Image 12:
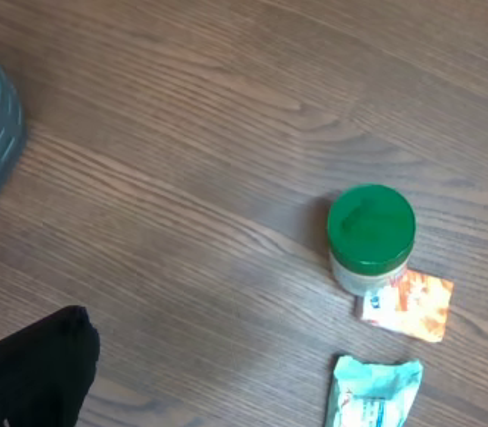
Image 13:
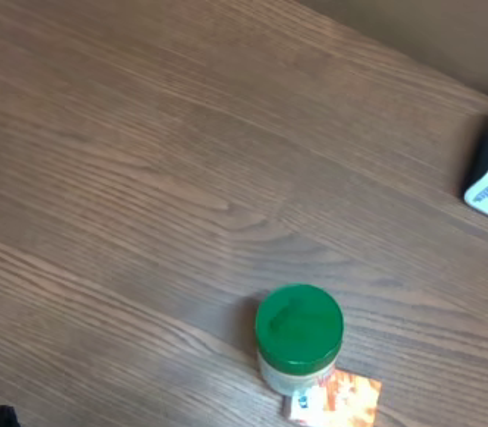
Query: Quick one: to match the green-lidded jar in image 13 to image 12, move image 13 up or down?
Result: up
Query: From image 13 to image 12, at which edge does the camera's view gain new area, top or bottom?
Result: bottom
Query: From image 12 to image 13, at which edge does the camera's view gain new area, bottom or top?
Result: top
